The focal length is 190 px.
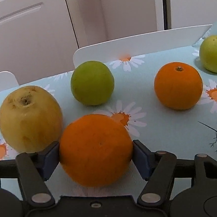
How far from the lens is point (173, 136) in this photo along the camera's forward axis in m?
0.18

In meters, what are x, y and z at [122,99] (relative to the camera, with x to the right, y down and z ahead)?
(0.018, -0.012, 0.234)

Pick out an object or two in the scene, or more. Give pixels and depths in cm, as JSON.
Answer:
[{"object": "large orange", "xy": [96, 150], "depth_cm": 12.3}]

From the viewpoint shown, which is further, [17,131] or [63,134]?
[17,131]

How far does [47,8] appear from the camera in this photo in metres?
0.94

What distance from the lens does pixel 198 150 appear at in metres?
0.16

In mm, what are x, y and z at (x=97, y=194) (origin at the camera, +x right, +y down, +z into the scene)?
(-9, 75, 150)

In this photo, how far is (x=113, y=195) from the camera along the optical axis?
14.8 cm

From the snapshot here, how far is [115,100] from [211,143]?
127 millimetres

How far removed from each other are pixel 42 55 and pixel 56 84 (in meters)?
0.98

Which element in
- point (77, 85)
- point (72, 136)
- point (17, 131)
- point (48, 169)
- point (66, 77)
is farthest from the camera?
point (66, 77)

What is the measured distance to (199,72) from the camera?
25.1cm

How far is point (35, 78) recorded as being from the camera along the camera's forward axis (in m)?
1.23

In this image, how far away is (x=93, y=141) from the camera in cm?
12.5

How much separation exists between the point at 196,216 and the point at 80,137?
0.09 metres

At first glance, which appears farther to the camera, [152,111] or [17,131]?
[152,111]

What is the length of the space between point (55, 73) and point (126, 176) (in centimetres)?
119.4

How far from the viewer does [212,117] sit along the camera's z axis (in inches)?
7.41
